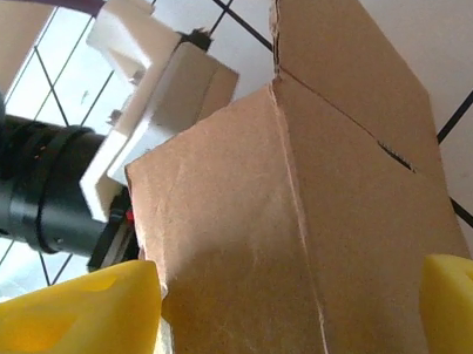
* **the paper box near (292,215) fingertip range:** 2.1 cm
